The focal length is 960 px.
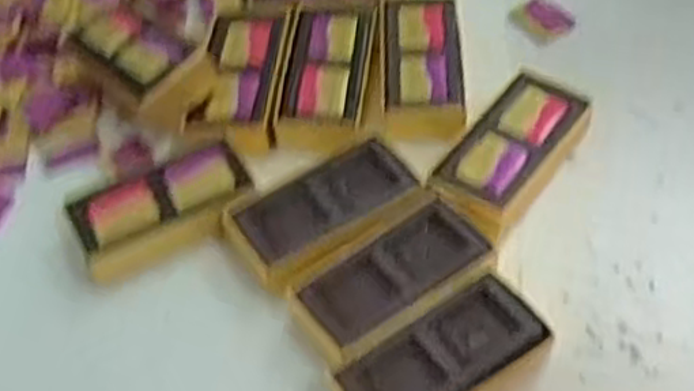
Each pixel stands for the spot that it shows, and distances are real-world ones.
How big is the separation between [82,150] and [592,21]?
0.374 m

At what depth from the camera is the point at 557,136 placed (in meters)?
0.615

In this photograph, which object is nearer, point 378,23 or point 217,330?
point 217,330

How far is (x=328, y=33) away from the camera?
669 millimetres

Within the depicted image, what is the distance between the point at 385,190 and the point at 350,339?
106mm

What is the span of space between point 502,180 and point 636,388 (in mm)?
148

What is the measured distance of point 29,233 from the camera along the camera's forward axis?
2.003 ft

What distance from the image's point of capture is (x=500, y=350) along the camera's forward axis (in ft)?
1.696

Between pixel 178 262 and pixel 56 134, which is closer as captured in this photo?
pixel 178 262

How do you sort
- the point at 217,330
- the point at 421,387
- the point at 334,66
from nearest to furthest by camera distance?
1. the point at 421,387
2. the point at 217,330
3. the point at 334,66

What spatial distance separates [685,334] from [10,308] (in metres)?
0.392

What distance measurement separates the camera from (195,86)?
2.114ft

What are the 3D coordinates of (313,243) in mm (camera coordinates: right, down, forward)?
(-19, 28, 559)

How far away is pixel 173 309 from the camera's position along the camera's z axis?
569mm

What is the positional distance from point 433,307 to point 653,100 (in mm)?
224

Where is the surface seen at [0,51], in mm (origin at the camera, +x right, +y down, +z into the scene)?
(-258, -107, 717)

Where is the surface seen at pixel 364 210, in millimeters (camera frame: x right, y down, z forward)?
(10, 9, 585)

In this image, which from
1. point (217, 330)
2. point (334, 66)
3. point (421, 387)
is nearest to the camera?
point (421, 387)

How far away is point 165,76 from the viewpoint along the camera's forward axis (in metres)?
0.603

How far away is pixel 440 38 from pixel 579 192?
147 mm

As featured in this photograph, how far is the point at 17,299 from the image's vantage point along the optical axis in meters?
0.575

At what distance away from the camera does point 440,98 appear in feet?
2.070

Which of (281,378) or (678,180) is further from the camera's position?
(678,180)
